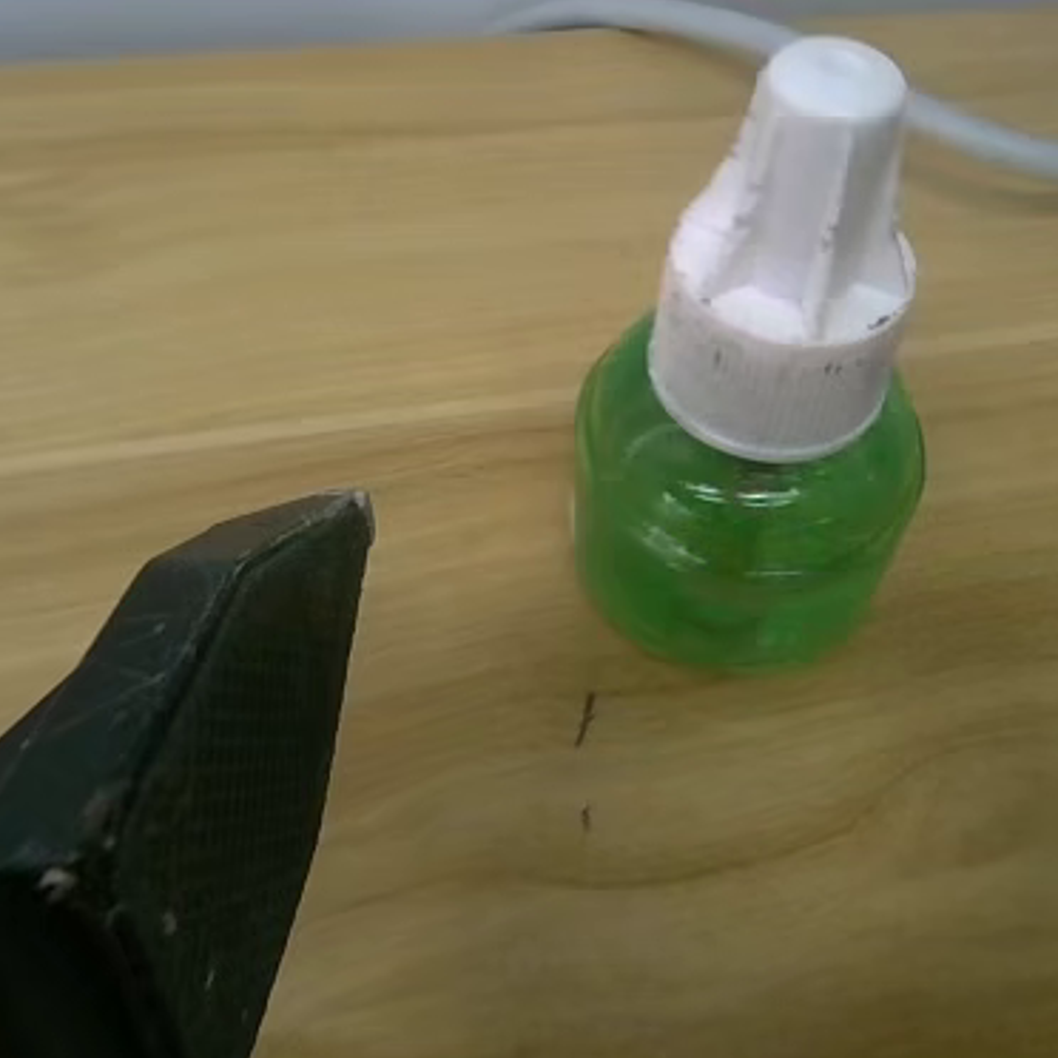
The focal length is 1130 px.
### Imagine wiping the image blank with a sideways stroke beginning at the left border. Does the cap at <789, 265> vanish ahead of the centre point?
no

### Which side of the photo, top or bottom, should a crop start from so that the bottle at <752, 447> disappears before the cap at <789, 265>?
bottom

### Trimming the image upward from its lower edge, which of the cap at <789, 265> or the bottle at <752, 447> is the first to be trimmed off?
the bottle

